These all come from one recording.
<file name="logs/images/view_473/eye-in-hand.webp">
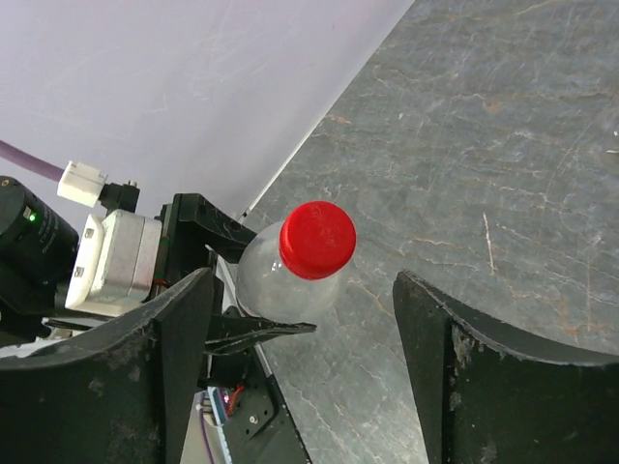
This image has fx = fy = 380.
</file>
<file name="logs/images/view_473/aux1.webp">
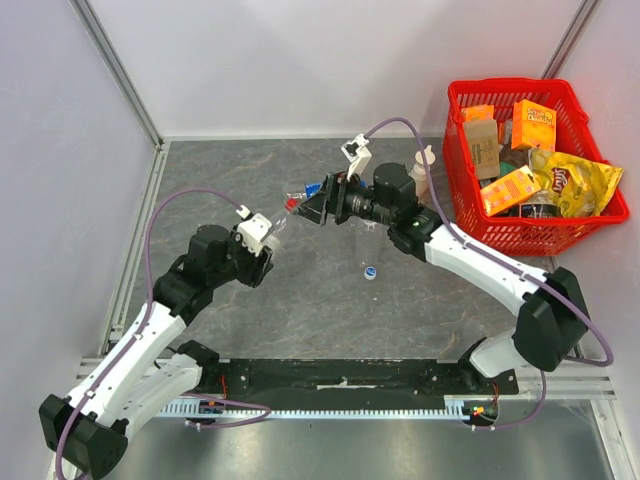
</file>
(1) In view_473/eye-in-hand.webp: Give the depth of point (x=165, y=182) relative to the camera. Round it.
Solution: around 68 centimetres
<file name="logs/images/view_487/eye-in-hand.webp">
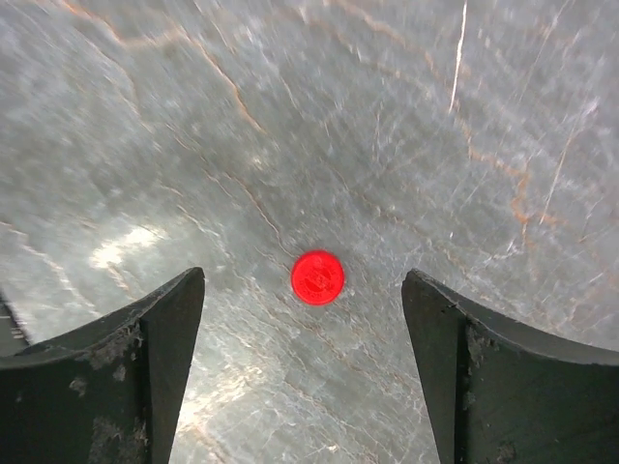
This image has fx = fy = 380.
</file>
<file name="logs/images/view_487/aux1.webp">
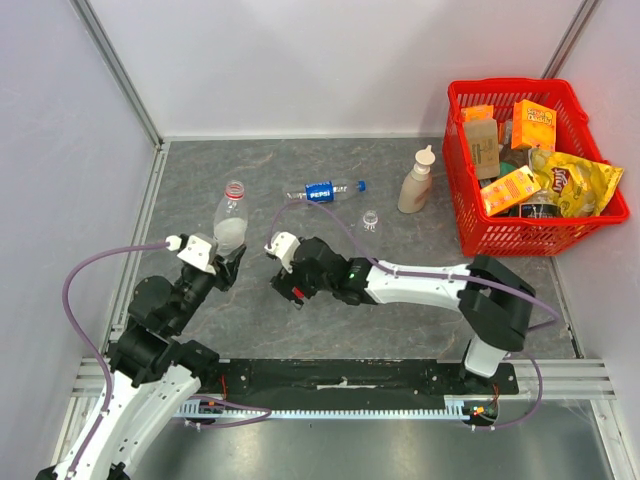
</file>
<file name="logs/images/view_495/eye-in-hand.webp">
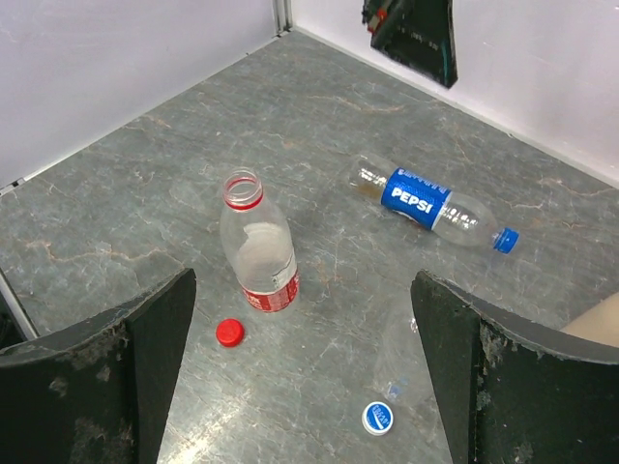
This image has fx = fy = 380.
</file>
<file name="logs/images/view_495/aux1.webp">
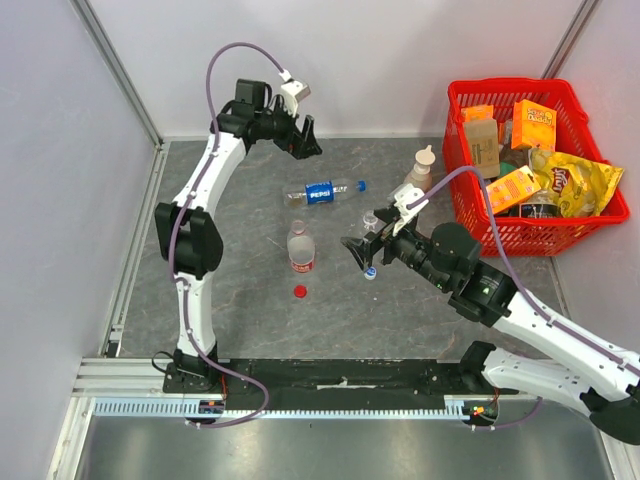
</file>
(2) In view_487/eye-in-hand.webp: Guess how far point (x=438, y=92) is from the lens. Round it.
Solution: around 23 centimetres
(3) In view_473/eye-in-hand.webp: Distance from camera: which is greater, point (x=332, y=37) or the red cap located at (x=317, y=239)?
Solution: point (x=332, y=37)
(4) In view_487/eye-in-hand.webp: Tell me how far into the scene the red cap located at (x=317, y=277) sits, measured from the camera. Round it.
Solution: around 22 centimetres
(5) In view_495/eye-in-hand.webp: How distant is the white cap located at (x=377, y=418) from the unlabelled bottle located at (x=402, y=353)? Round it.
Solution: around 8 centimetres
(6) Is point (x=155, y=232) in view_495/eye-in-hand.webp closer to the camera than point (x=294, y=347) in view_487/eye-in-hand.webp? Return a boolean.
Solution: false
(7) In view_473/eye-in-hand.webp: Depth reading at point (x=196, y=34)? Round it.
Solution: around 57 centimetres
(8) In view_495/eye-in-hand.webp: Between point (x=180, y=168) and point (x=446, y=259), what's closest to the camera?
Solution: point (x=446, y=259)
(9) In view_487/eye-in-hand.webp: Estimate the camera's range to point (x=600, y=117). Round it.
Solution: around 24 centimetres
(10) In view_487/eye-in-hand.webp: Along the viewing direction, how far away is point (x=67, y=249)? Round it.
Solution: around 23 centimetres
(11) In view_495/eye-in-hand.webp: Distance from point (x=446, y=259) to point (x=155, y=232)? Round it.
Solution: around 40 centimetres
